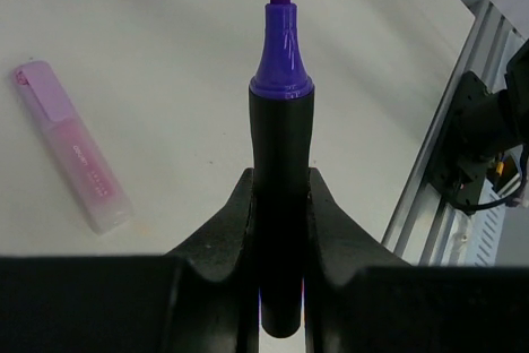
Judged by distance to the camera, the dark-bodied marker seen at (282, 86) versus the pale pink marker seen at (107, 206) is closer.
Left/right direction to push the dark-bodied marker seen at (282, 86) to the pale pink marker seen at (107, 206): left.
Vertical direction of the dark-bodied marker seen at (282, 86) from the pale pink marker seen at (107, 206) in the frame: up
